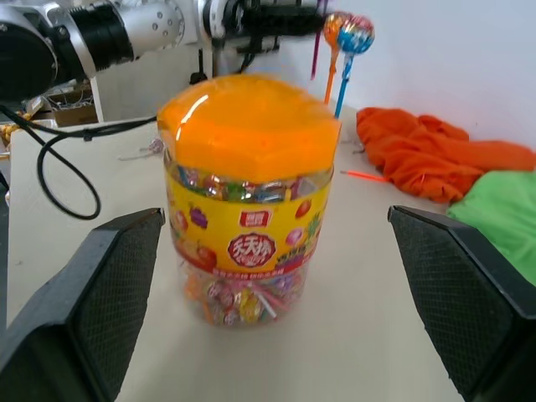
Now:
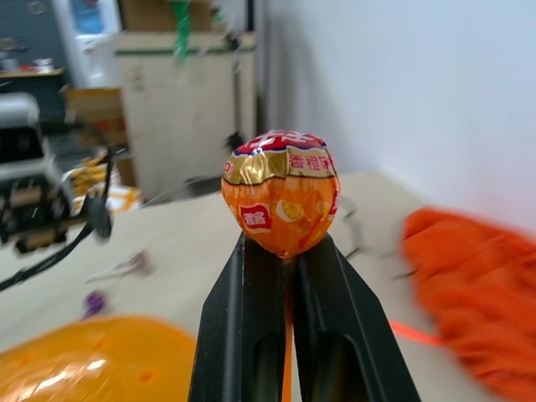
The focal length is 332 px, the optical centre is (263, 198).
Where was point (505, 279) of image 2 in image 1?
[424, 132]
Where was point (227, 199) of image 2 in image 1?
moved
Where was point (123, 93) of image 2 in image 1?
hidden
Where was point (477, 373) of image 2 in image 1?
[409, 183]
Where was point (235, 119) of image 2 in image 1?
[198, 61]
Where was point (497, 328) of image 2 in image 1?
[420, 155]
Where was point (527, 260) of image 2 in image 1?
[436, 128]
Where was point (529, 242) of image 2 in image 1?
[437, 119]
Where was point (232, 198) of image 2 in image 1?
moved
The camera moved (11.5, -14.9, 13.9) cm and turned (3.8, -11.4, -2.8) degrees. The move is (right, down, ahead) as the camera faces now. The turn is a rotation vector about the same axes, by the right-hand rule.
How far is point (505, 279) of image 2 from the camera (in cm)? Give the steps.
Match in image 1: (424, 132)
Lens distortion: small
With the camera's turn undone = (424, 132) rotated by (-3.8, 11.4, 2.8) degrees = (516, 158)
Disparity in y = 158 − 279 = -121 px
Pixels from centre = 158 − 198 = -40 px
Depth = (focal length × move down − pixels from centre × move ahead) ÷ disparity = (332 × (-14.9) − (-40) × 13.9) ÷ (-121) = (-4946.8 − (-556)) ÷ (-121) = -4390.8 ÷ (-121) = 36.3 cm
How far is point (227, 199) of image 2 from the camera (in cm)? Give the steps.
Match in image 1: it moved, so can't triangulate
Depth by eye ≈ 7.5 cm
